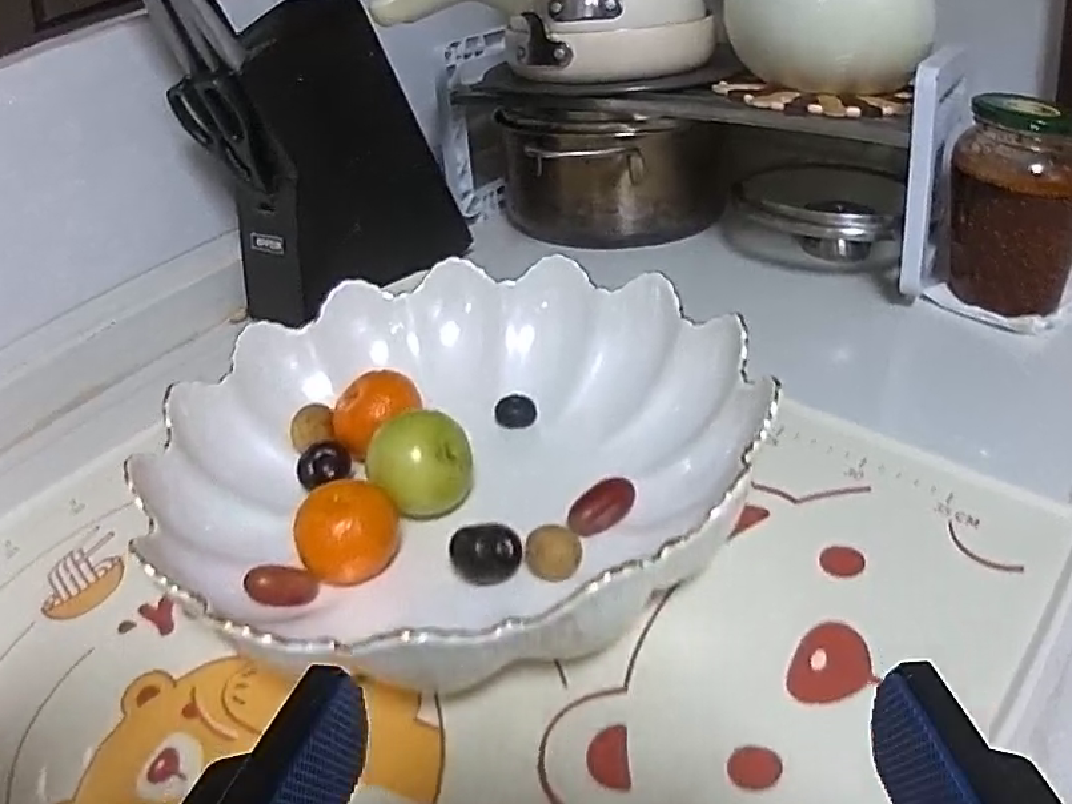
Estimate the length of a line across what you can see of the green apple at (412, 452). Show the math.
True size ≈ 5.0 cm
Opposite edges: (383, 423), (462, 502)
Size in pixels = √((462 − 383)² + (502 − 423)²) = 112 px
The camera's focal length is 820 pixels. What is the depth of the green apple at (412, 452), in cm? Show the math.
Depth = focal length × true size ÷ size in pixels = 820 × 5.0 ÷ 112 = 36.6 cm
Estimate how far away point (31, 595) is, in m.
0.35
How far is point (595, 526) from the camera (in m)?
0.35
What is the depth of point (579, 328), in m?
0.45
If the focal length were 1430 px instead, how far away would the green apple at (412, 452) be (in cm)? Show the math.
Depth = focal length × true size ÷ size in pixels = 1430 × 5.0 ÷ 112 = 63.8 cm
